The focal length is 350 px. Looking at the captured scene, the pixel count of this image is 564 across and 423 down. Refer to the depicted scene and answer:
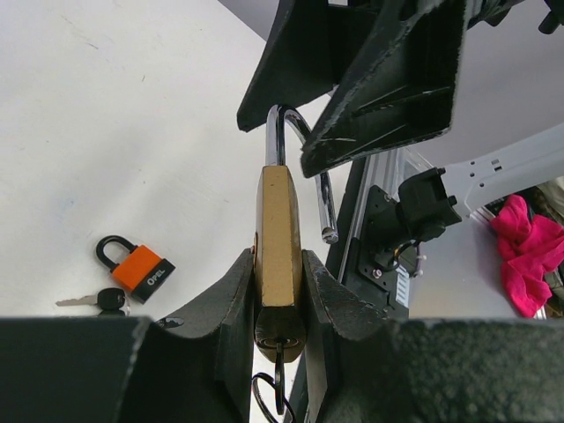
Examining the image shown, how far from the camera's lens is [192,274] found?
0.38m

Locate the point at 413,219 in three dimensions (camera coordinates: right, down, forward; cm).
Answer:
(18.1, 0.4, 48.3)

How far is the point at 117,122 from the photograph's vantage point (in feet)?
1.33

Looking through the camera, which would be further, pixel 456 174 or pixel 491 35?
pixel 491 35

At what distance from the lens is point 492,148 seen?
2.464 ft

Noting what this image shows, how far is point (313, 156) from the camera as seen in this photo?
162 mm

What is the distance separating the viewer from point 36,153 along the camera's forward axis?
34.0cm

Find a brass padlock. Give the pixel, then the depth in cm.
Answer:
(278, 239), 10.5 cm

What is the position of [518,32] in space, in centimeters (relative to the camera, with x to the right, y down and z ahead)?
(39.9, -31.4, 58.2)

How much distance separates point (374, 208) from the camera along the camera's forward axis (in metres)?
0.60

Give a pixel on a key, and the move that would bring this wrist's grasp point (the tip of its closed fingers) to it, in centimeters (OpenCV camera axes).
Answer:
(278, 352), offset (0.0, 2.8, -3.4)

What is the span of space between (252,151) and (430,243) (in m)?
0.40

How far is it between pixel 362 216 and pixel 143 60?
403mm

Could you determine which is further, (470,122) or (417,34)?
(470,122)

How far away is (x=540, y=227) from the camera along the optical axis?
791mm

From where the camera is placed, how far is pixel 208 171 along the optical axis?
45.1 cm

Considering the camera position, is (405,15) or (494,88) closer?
(405,15)

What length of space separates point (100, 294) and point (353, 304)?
29.7 centimetres
